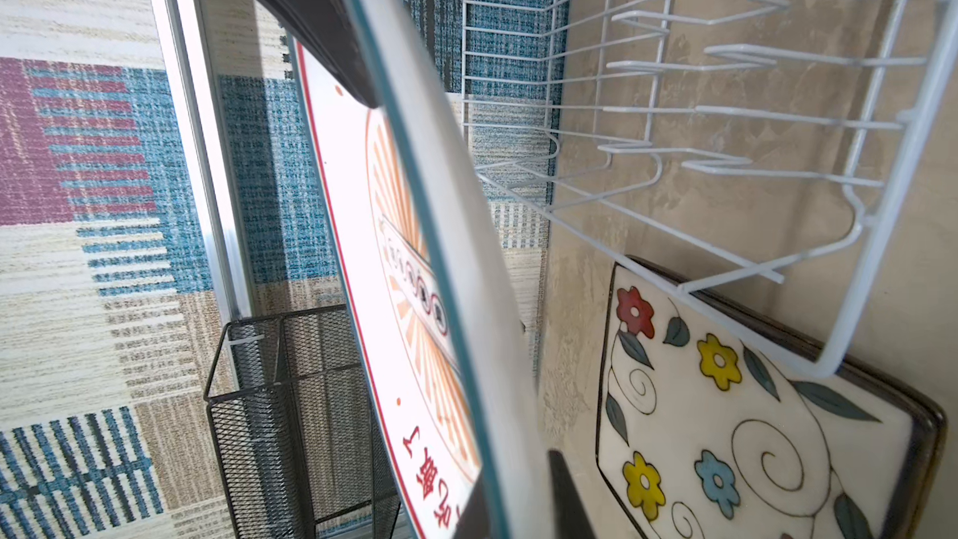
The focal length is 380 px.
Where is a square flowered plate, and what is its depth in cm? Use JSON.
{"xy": [769, 473], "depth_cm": 22.5}
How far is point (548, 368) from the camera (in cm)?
57.2
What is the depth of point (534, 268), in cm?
59.7
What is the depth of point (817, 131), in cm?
21.8
